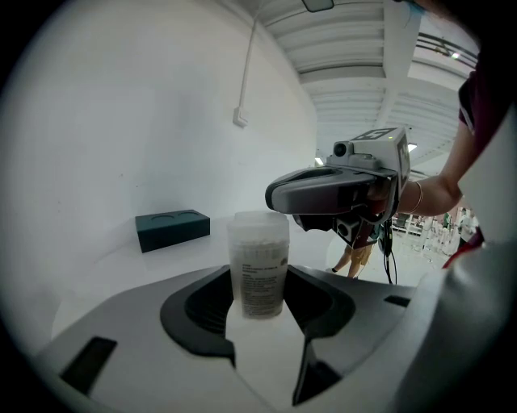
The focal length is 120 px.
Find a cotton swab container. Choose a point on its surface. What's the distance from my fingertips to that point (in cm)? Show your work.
Where the fingertips would meet: pixel (266, 263), depth ≈ 11.0 cm
Cotton swab container: pixel (259, 262), depth ≈ 7.2 cm
Forward = object depth - fingertip depth = 7.2 - 11.0 = -3.8 cm
Right of the fingertips ≈ -0.7 cm
Down from the fingertips ≈ -1.9 cm
Straight-line distance = √(forward² + right² + down²) = √((-3.8)² + (-0.7)² + (-1.9)²) = 4.3 cm
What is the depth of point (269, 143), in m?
0.88
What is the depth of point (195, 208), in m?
0.53
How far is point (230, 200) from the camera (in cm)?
69.1
